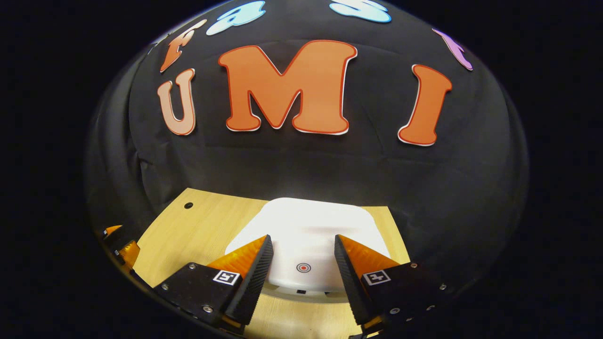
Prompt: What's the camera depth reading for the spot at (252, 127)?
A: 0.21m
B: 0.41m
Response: B

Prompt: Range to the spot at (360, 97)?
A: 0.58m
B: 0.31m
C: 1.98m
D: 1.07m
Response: B

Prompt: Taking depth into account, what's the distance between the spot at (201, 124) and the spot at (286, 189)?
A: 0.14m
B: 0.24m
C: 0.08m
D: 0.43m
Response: D

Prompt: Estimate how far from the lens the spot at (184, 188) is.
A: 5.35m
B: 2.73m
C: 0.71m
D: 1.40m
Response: C

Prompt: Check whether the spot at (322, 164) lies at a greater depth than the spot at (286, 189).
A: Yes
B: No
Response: B

